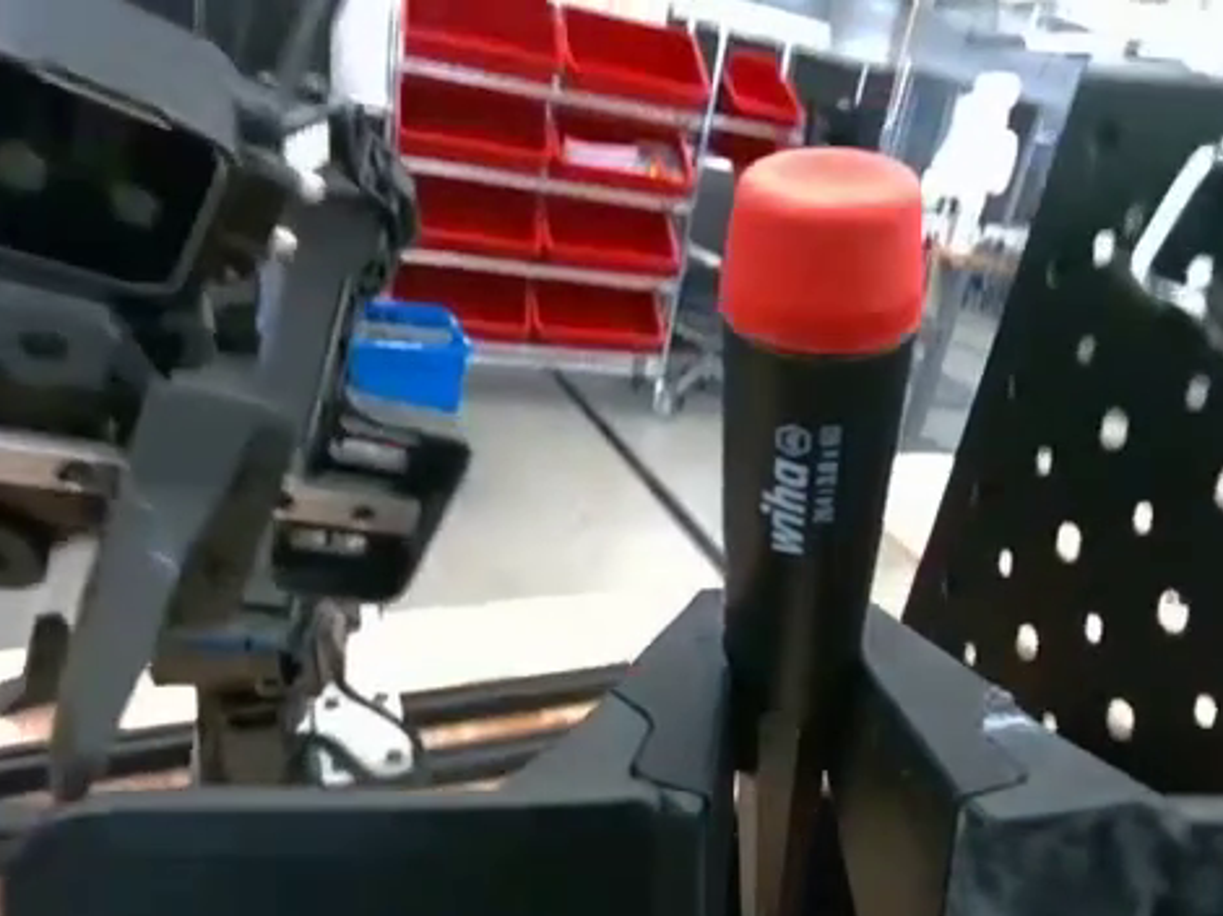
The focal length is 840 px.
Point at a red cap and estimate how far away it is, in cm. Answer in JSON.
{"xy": [823, 240], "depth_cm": 5.5}
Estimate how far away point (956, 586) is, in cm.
20.1
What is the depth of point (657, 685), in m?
0.075
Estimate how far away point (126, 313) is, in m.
0.176
